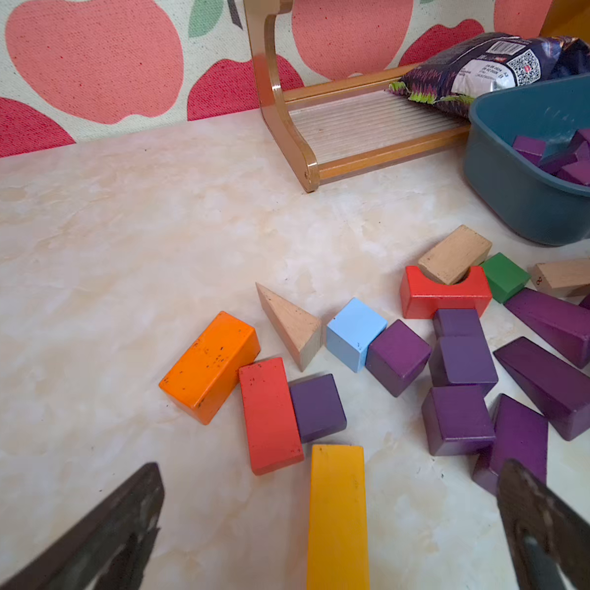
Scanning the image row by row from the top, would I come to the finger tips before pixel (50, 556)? yes
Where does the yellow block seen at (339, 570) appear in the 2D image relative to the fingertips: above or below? below
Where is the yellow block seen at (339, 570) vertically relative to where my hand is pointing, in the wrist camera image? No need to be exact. down: 9 centimeters
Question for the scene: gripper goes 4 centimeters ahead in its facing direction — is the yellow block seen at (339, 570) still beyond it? no
